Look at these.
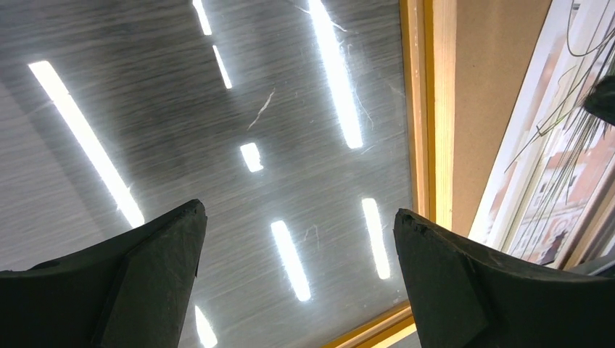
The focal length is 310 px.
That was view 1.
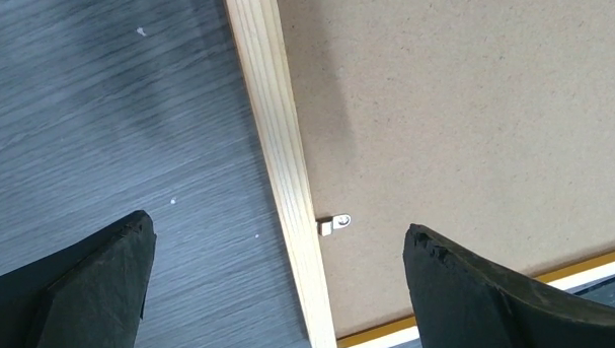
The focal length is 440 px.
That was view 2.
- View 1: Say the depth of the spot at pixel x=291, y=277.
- 22.8 centimetres
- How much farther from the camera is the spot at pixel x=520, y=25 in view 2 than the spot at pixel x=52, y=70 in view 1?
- 5.6 centimetres
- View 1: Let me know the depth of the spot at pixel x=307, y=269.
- 23.1 centimetres
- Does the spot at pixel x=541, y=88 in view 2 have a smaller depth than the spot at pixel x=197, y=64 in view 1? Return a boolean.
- False
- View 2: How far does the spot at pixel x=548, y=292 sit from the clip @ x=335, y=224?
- 13.5 centimetres
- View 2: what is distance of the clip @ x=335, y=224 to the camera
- 22.0 centimetres
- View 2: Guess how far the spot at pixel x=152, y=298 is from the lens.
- 21.8 centimetres
